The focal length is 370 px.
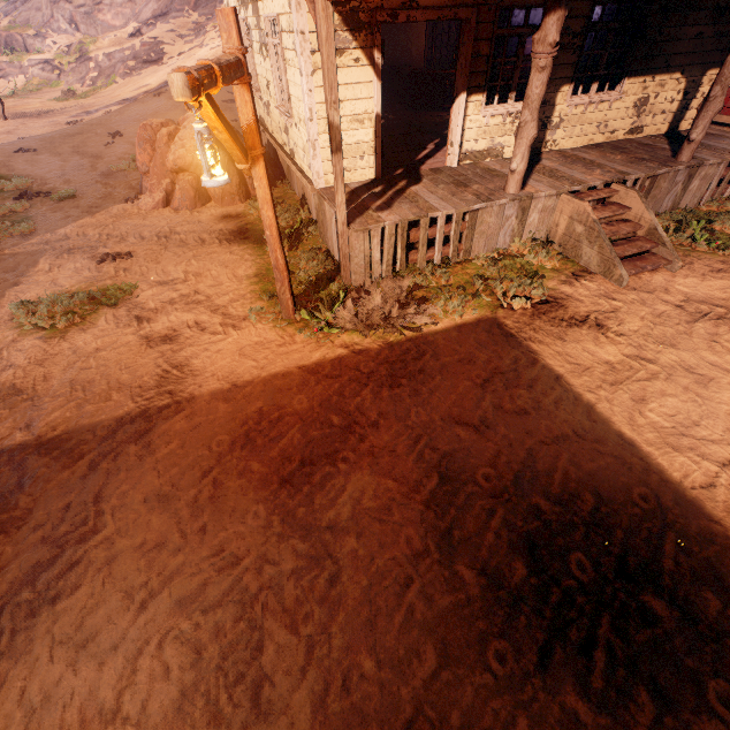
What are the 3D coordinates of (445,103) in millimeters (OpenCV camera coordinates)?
(2510, -8232, 11579)

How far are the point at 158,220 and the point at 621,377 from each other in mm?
9562

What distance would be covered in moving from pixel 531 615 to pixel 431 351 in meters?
3.01

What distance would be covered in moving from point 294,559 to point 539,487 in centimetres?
235

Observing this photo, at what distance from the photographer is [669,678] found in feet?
8.19

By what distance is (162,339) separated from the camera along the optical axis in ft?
17.6

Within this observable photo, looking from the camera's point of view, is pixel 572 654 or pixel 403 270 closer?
pixel 572 654

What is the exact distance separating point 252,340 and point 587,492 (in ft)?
14.4

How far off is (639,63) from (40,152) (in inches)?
724

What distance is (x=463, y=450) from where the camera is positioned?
12.6 feet

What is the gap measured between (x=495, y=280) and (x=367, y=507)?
14.0 ft

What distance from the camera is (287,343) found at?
17.0 feet

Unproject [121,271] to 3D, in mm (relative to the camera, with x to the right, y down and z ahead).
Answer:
(-4523, -1742, 6838)

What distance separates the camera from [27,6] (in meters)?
29.7

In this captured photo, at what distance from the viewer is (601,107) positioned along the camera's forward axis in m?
7.83

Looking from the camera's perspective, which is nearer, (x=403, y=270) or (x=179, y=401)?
(x=179, y=401)

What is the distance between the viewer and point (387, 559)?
308 centimetres

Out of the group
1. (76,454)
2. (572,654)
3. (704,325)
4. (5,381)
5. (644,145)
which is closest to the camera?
(572,654)

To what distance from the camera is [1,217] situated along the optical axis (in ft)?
29.7

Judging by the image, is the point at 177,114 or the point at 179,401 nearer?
the point at 179,401

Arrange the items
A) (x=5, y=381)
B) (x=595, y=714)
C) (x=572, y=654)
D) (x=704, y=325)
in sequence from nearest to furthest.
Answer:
(x=595, y=714) < (x=572, y=654) < (x=5, y=381) < (x=704, y=325)

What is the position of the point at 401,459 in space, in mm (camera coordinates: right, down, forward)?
(369, 971, 3766)

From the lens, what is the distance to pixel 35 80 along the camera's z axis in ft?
84.8
